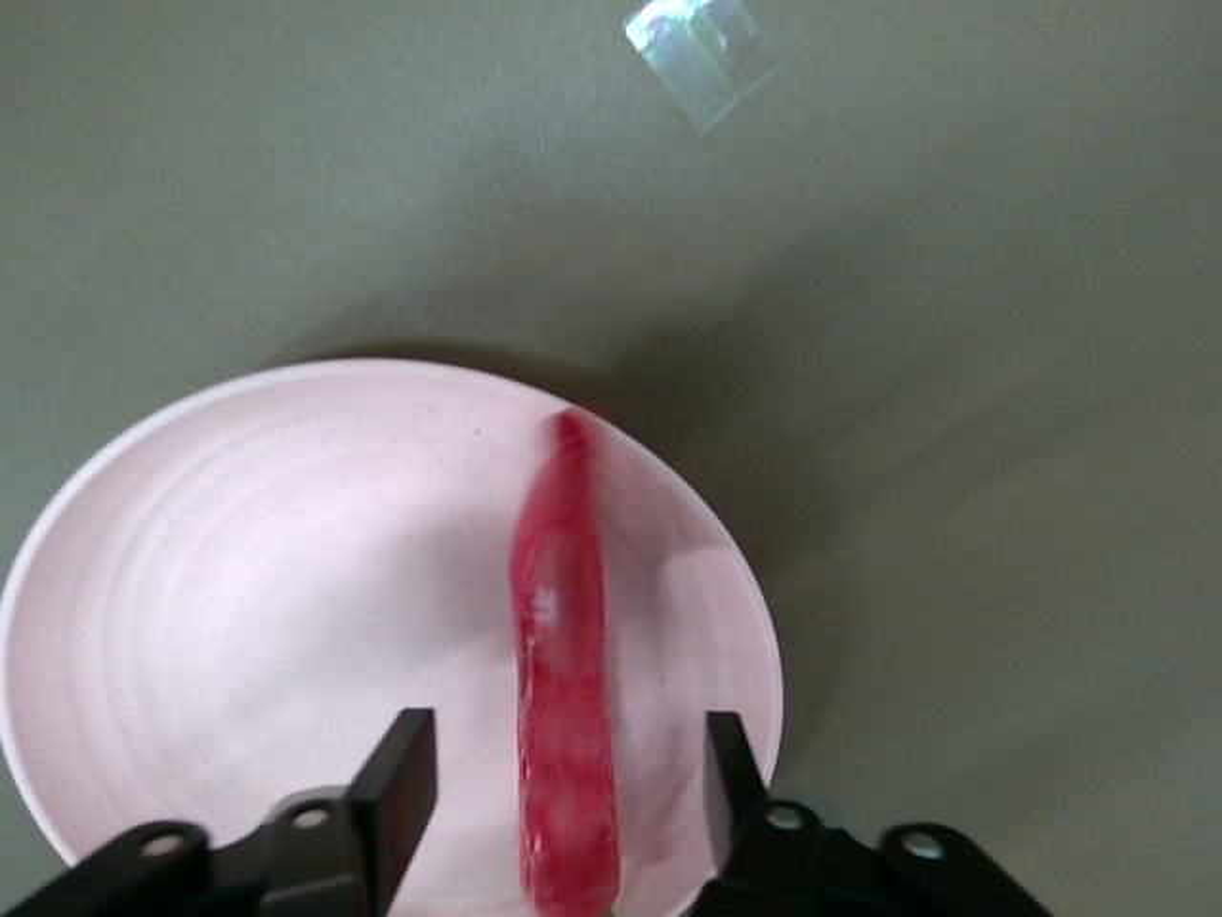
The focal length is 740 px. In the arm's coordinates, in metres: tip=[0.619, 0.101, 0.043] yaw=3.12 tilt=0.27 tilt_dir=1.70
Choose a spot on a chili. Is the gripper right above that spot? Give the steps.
Chili: pixel (556, 650)
Going straight down, the gripper lands at: (571, 688)
Gap right in the image ~ -0.003 m
Gap up in the image ~ 0.012 m
Image right, in the arm's axes = (cos(yaw), sin(yaw)) = (cos(3.12), sin(3.12)) = (-1.000, 0.022)
Image up, in the arm's axes = (-sin(yaw), cos(yaw)) = (-0.022, -1.000)
Move = gap right * image right + gap up * image up = -0.003 * (-1.000, 0.022) + 0.012 * (-0.022, -1.000) = (0.003, -0.012) m
New position = tip + move = (0.619, 0.101) + (0.003, -0.012) = (0.622, 0.089) m
Distance to move = sqrt(0.003**2 + (-0.012)**2) = 0.012 m
Lined up (within 0.02 m)? 0.012 < 0.02, so yes
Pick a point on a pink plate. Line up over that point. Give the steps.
Pink plate: pixel (249, 612)
Going straight down, the gripper lands at: (571, 688)
Gap right in the image ~ -0.086 m
Gap up in the image ~ 0.012 m
Image right, in the arm's axes = (cos(yaw), sin(yaw)) = (cos(3.12), sin(3.12)) = (-1.000, 0.022)
Image up, in the arm's axes = (-sin(yaw), cos(yaw)) = (-0.022, -1.000)
Move = gap right * image right + gap up * image up = -0.086 * (-1.000, 0.022) + 0.012 * (-0.022, -1.000) = (0.086, -0.014) m
New position = tip + move = (0.619, 0.101) + (0.086, -0.014) = (0.705, 0.087) m
Distance to move = sqrt(0.086**2 + (-0.014)**2) = 0.087 m
Lined up before moving (within 0.02 m)? 0.087 >= 0.02, so no
